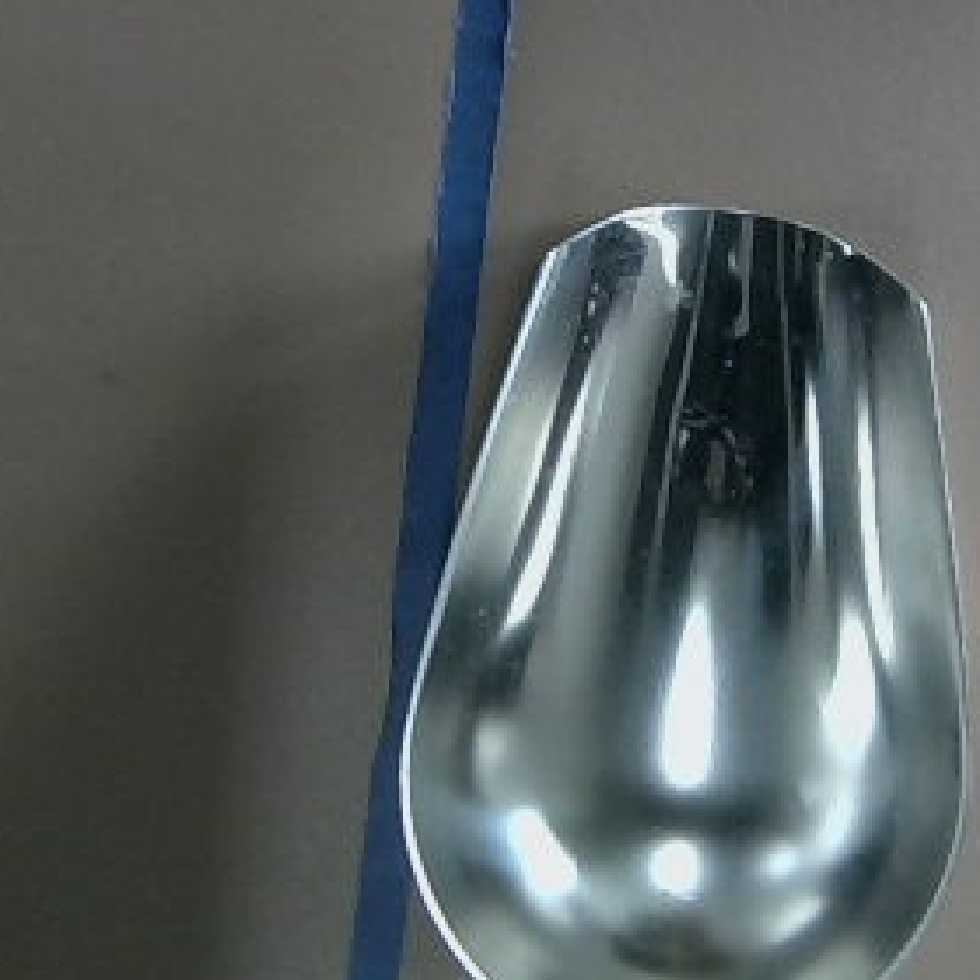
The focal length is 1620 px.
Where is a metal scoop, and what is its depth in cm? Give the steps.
Pixel: (684, 771)
Opposite edges: (414, 698), (960, 698)
Apparent size = 960 - 414 = 546 px
Real size ~ 10.0 cm
Distance = focal length * real size / apparent size = 1620 * 10.0 / 546 = 29.7 cm
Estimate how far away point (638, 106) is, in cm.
31.0
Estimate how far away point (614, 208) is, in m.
0.310
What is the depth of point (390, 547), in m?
0.313
